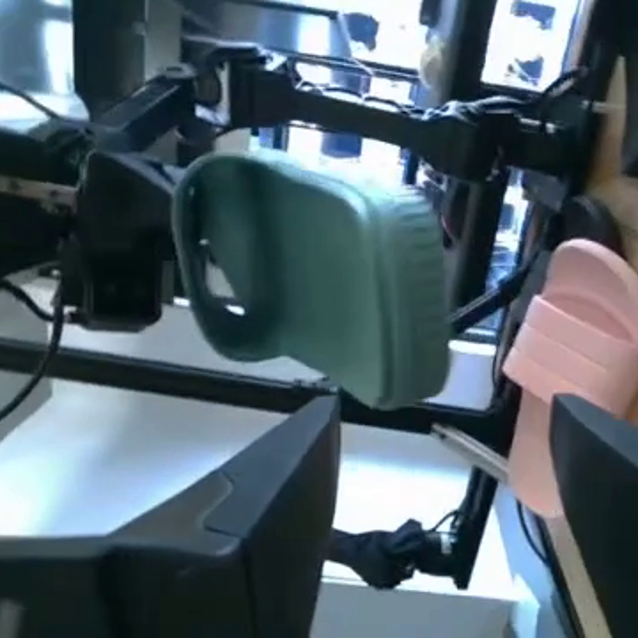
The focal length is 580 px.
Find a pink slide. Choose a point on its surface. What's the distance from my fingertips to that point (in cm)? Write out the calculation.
Where the fingertips would meet: at (453, 416), depth ≈ 10.9 cm
Pink slide: at (582, 353), depth ≈ 42.8 cm
Ahead = object depth - fingertip depth = 42.8 - 10.9 = 31.9 cm
Right of the fingertips ≈ 12.7 cm
Down from the fingertips ≈ 0.7 cm
Straight-line distance = sqrt(ahead^2 + right^2 + down^2) = sqrt(31.9^2 + 12.7^2 + 0.7^2) = 34.3 cm
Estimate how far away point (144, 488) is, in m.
2.963
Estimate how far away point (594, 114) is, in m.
0.609
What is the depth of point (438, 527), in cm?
94.6
